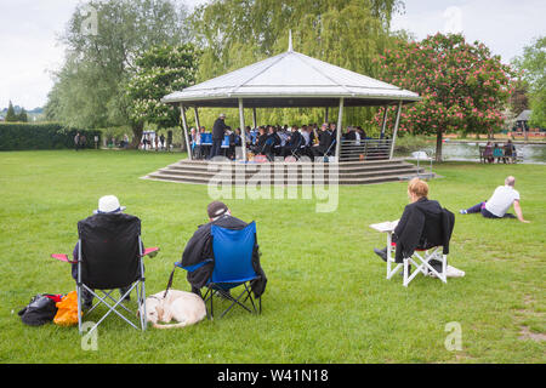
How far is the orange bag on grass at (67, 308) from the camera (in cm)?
505.9
